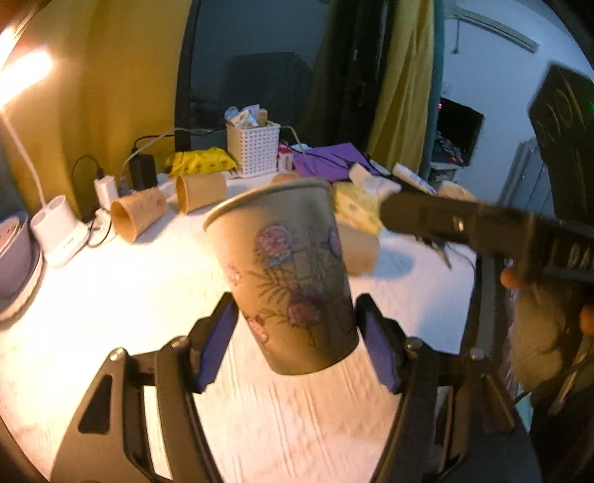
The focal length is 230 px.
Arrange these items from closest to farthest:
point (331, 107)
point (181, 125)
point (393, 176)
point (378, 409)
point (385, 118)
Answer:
point (378, 409), point (181, 125), point (393, 176), point (385, 118), point (331, 107)

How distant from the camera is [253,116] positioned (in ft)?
1.450

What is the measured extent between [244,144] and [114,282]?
1.168 feet

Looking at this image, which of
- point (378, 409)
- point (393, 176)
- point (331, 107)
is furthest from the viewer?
point (331, 107)

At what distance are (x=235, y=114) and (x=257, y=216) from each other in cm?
45.2

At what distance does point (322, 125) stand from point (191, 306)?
3.581ft

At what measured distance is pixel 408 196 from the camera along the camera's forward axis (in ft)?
0.301

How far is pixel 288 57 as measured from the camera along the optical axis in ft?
2.064

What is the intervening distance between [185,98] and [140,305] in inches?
17.23

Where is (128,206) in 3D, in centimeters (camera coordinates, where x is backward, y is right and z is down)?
(-25.3, -23.5, -5.0)

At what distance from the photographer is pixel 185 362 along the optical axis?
0.215 ft

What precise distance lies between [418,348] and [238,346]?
177 millimetres

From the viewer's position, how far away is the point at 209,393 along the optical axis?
15.7 centimetres

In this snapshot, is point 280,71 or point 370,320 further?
point 280,71

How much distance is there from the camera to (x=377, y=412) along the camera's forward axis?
6.22 inches

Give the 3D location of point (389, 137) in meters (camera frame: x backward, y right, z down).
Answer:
(-0.947, 0.440, -0.494)

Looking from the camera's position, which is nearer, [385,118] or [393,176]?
[393,176]

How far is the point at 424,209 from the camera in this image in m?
0.086

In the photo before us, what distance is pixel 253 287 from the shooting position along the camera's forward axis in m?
0.093

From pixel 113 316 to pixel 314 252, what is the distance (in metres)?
0.251

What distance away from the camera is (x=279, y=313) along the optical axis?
9.2cm

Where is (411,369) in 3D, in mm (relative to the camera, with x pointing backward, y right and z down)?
(-63, 40, 45)

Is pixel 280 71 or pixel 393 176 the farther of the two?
pixel 280 71
